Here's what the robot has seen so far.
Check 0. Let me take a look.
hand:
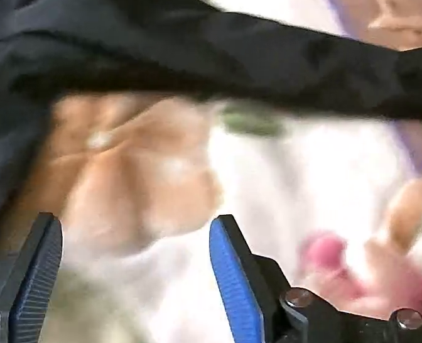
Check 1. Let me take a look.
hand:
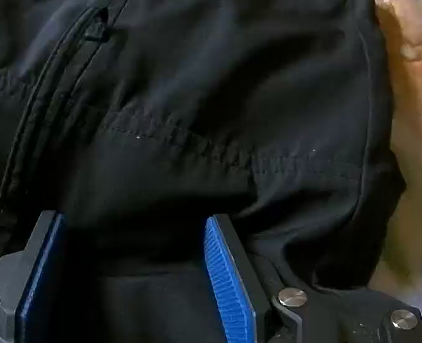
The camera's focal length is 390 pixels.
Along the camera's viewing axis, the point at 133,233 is 5in out.
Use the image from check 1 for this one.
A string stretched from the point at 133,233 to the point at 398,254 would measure 5in.
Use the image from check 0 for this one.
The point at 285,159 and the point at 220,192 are 2in apart.
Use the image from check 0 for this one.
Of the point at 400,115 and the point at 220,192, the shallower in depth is the point at 220,192.
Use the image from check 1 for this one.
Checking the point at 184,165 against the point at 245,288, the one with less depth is the point at 245,288.
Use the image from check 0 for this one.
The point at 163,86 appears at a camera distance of 11in.
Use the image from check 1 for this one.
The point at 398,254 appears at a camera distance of 6in.
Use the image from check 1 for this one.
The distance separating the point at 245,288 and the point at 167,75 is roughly 4in.
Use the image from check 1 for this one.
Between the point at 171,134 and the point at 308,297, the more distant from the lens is the point at 171,134.
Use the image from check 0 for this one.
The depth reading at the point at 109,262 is 8in.
